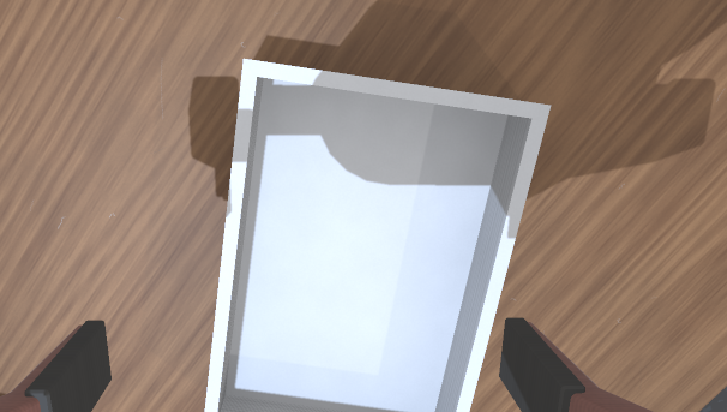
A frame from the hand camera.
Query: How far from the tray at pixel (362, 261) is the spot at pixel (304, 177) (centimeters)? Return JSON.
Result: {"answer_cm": 4.6}
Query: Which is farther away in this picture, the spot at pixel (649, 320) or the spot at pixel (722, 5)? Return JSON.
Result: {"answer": "spot at pixel (649, 320)"}
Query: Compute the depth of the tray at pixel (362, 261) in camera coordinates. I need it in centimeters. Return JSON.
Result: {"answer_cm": 21.7}
